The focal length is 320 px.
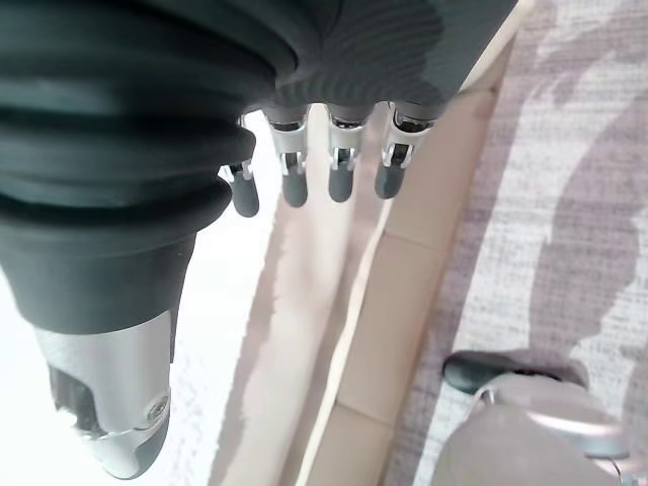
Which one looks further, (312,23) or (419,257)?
(419,257)

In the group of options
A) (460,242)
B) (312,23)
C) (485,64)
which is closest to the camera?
(312,23)

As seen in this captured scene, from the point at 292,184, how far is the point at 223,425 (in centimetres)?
20.7

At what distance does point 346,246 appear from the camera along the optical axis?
33.4 cm

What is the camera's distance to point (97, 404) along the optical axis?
59mm

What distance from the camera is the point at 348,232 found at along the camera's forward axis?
33.2cm

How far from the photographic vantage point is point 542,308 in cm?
53.7

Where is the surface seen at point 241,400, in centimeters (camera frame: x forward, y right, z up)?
(26.9, -5.7, -12.1)

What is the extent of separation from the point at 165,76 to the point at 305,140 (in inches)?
4.26

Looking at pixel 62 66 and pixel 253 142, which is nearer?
pixel 62 66

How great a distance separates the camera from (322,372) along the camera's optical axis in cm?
34.8

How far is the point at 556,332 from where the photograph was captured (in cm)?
52.3

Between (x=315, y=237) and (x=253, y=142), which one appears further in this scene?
(x=315, y=237)

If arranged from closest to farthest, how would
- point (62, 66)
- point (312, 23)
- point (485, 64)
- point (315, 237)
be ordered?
point (62, 66)
point (312, 23)
point (315, 237)
point (485, 64)

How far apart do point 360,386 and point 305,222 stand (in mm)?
213

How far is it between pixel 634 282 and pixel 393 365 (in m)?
0.444

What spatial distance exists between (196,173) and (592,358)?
0.668m

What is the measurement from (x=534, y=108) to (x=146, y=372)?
30.51 inches

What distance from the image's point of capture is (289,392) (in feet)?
1.020

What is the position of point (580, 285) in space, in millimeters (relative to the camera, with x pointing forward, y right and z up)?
(523, 451, -45)

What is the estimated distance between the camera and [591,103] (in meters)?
0.569

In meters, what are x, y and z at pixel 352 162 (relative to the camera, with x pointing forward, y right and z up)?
(0.162, 0.023, 0.049)

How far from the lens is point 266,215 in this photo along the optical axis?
10.01 inches
